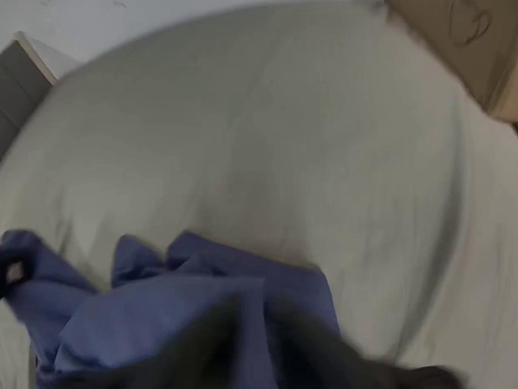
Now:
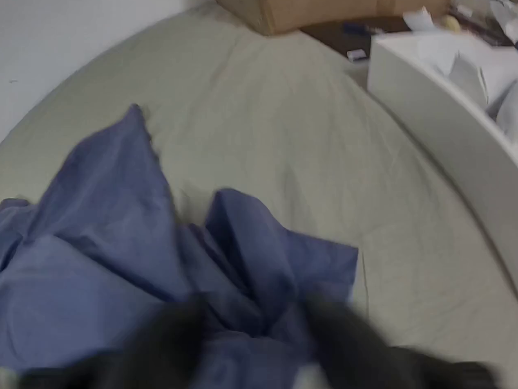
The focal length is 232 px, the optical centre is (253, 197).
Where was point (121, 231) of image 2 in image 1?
hidden
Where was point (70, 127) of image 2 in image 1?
[224, 113]
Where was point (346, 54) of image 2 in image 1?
out of view
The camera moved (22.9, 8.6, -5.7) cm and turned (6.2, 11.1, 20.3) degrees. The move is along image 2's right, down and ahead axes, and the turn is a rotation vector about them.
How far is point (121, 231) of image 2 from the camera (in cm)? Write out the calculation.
Match in image 1: hidden, so can't triangulate
Estimated depth ≈ 21.9 cm
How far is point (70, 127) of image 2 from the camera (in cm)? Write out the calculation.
Match in image 1: (224, 113)
Lens distortion: too large to triangulate
Estimated depth ≈ 34.8 cm
